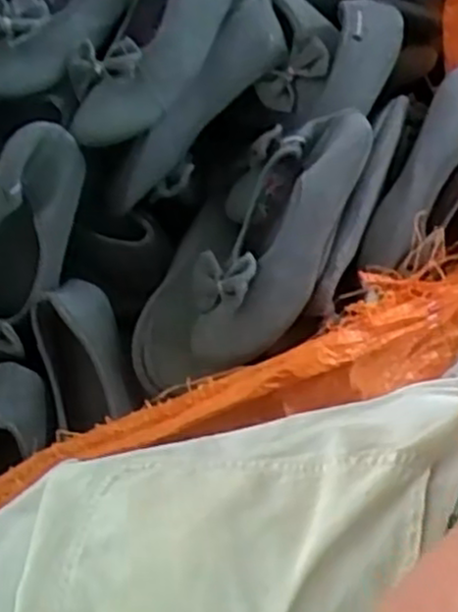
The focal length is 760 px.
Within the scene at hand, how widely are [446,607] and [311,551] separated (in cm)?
9.4

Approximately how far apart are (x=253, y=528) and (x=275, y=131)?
0.452m

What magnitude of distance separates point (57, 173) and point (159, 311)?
149 mm

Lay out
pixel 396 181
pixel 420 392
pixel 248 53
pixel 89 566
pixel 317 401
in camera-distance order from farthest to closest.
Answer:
pixel 248 53 > pixel 396 181 > pixel 317 401 > pixel 420 392 > pixel 89 566

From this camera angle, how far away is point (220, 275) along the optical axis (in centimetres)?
61.9

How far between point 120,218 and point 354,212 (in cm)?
23.0

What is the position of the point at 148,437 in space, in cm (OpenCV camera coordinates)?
(-5.8, 9.5, 54.3)

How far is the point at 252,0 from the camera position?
2.418ft

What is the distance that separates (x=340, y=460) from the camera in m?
0.339

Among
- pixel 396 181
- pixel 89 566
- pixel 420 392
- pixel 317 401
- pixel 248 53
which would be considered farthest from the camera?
pixel 248 53

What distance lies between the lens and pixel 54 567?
0.304m

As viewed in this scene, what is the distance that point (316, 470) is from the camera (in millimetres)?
346

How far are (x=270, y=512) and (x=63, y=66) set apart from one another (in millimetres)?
517

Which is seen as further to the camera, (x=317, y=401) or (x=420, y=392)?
(x=317, y=401)

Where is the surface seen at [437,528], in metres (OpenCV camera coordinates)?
(0.089, 0.095, 0.323)

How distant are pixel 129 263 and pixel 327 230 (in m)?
0.214

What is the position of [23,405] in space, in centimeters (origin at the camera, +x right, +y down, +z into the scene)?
(-17.6, 8.4, 63.8)

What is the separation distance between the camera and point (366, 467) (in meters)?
0.335

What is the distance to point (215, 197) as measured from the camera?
78.8 cm

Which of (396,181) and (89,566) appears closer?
(89,566)

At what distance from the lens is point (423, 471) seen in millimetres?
336

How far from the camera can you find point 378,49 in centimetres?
72.3

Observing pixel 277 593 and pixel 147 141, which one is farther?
pixel 147 141
